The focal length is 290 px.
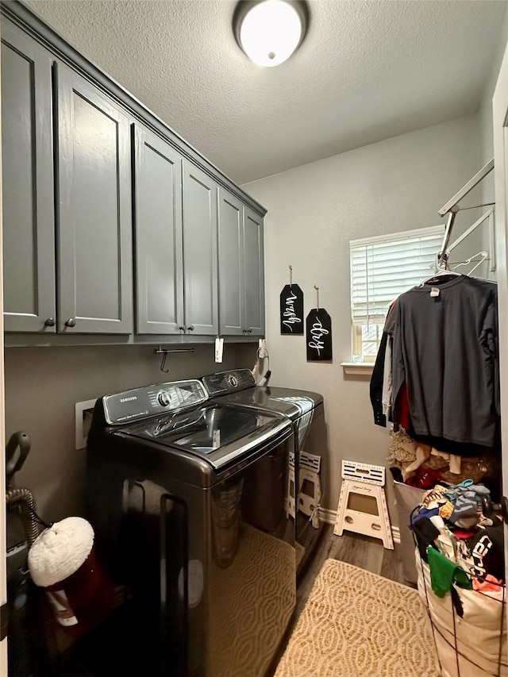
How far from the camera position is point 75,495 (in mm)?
1408

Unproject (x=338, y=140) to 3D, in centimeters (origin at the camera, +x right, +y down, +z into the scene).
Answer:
(60, -141, 207)

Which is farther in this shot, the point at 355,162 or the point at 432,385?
the point at 355,162

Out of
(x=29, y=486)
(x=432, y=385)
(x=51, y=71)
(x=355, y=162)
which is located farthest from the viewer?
(x=355, y=162)

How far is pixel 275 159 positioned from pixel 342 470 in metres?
2.47

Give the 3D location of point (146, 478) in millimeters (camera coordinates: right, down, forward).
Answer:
(-405, 526, 1094)

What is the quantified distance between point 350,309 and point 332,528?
1682 millimetres

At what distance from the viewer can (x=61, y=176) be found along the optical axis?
3.44ft

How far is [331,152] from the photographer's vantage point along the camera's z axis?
2.22 metres

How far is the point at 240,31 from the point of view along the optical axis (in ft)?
4.20

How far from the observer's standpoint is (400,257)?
2062 mm

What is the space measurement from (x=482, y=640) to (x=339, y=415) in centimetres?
132

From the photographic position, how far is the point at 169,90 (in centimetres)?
161

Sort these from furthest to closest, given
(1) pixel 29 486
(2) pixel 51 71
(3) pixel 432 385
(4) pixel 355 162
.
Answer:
1. (4) pixel 355 162
2. (3) pixel 432 385
3. (1) pixel 29 486
4. (2) pixel 51 71

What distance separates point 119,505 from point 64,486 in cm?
40

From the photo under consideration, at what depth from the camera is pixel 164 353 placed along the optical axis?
1.92 m

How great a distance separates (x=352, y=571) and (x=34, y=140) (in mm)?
2611

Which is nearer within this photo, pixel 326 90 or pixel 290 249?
pixel 326 90

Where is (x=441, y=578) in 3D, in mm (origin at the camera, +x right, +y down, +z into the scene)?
(702, 896, 1086)

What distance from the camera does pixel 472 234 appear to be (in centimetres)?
183

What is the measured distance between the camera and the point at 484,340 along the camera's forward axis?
1400mm

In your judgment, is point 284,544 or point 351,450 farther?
point 351,450

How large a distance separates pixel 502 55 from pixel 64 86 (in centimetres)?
191
